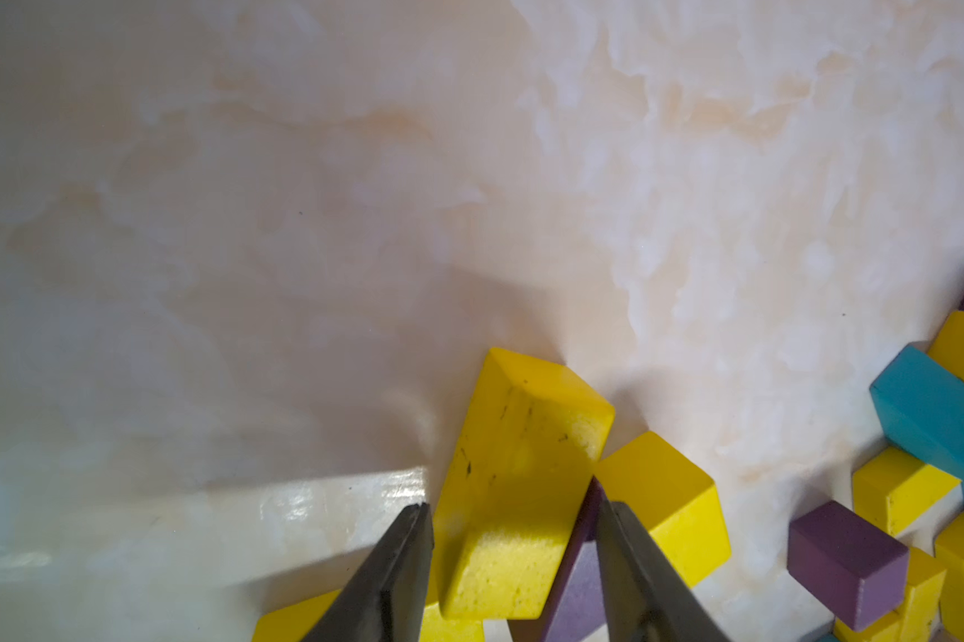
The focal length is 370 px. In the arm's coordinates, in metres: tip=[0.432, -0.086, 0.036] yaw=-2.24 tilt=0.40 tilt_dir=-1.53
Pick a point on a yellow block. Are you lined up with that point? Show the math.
Yellow block: pixel (520, 459)
Spot straight below the gripper: (510, 527)
Offset right in the picture ≈ 0.002 m
Offset up in the picture ≈ 0.020 m
Picture right, in the arm's axes = (cos(yaw), sin(yaw)) = (cos(-2.24), sin(-2.24)) = (-0.620, -0.784)
Picture up, in the arm's axes = (-sin(yaw), cos(yaw)) = (0.784, -0.620)
Move = offset right × picture right + offset up × picture up = 0.002 × (-0.620, -0.784) + 0.020 × (0.784, -0.620) = (0.014, -0.014) m
Goal = tip + move = (0.432, -0.086) + (0.014, -0.014) = (0.446, -0.100) m
Length of the move = √(0.014² + (-0.014)²) = 0.01980 m
Lined up (within 0.02 m)? 0.01980 < 0.02, so yes
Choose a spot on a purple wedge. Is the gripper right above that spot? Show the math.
Purple wedge: pixel (572, 574)
Spot straight below the gripper: (510, 527)
Offset right in the picture ≈ 0.016 m
Offset up in the picture ≈ -0.012 m
Picture right, in the arm's axes = (cos(yaw), sin(yaw)) = (cos(-2.24), sin(-2.24)) = (-0.620, -0.784)
Picture up, in the arm's axes = (-sin(yaw), cos(yaw)) = (0.784, -0.620)
Move = offset right × picture right + offset up × picture up = 0.016 × (-0.620, -0.784) + (-0.012) × (0.784, -0.620) = (-0.019, -0.005) m
Goal = tip + move = (0.432, -0.086) + (-0.019, -0.005) = (0.413, -0.091) m
Length of the move = √((-0.019)² + (-0.005)²) = 0.01965 m
Lined up (within 0.02 m)? 0.01965 < 0.02, so yes
